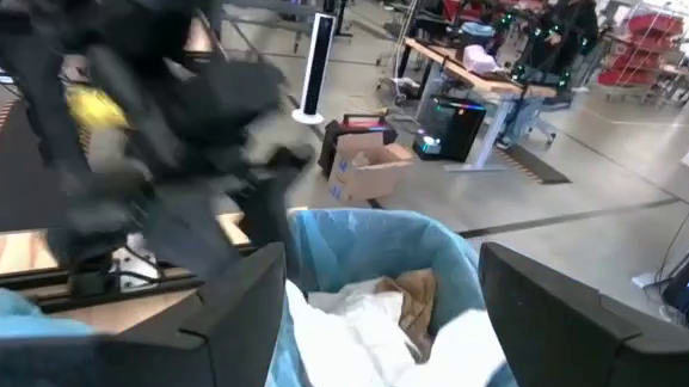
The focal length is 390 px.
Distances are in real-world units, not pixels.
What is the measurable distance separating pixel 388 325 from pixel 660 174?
509.0 centimetres

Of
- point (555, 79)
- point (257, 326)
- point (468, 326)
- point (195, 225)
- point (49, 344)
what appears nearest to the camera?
point (49, 344)

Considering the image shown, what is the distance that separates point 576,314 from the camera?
0.220 feet

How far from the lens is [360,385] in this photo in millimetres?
345

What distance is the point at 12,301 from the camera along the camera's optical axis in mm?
504

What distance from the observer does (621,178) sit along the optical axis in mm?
3834

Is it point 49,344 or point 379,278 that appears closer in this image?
point 49,344

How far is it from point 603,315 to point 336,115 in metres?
3.667

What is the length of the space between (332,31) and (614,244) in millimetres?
2761

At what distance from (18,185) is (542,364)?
2592 mm

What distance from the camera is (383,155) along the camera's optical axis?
8.989 ft

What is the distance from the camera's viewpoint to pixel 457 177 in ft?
10.444

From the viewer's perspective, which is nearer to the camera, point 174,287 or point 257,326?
point 257,326

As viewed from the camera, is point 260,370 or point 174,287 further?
point 174,287

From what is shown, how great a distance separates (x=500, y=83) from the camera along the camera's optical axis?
2.986 meters

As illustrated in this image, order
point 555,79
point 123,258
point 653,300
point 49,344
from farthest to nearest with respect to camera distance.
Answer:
point 555,79 > point 653,300 > point 123,258 > point 49,344

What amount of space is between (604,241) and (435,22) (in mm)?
2358

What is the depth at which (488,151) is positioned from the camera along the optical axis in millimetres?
3341

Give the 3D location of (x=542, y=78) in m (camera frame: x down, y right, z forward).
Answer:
(-0.993, 1.709, 3.267)

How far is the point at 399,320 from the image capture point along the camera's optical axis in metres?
0.418

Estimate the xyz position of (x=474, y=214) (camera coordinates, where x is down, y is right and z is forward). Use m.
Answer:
(0.151, 0.940, 2.760)

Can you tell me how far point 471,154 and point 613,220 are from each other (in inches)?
49.79

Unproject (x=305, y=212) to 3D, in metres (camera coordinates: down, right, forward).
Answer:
(0.020, -0.042, 0.410)
